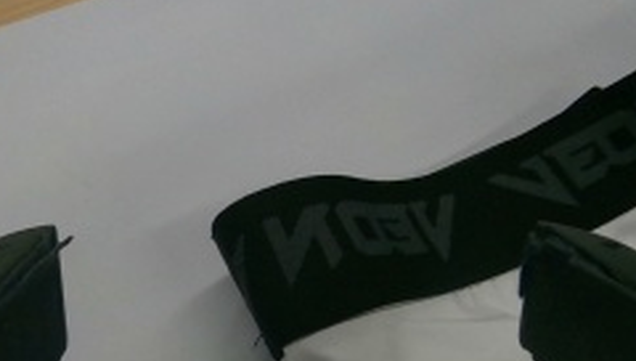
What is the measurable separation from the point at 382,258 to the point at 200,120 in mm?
97

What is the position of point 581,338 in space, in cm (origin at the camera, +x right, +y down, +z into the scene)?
(3.8, 2.3, 8.9)

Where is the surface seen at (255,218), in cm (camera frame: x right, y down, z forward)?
(-1.5, 0.9, 13.4)

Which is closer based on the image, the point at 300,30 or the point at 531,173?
the point at 531,173

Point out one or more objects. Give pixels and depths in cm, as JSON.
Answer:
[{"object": "waistband", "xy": [409, 232], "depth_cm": 15.8}]

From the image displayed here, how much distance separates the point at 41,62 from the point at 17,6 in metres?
0.08

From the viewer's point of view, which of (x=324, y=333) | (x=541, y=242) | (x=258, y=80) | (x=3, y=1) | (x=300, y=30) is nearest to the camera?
(x=541, y=242)

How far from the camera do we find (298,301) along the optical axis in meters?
0.13

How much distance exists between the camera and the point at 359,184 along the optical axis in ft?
0.51

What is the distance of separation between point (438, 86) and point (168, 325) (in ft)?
0.46

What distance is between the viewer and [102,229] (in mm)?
173

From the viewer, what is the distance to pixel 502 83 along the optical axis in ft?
0.78

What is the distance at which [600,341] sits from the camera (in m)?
0.09

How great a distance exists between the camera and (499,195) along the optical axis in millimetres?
180

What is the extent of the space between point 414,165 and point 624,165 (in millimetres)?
61

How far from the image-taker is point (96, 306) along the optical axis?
0.16 m

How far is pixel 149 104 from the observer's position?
0.21 m

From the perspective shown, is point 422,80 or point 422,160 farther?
point 422,80
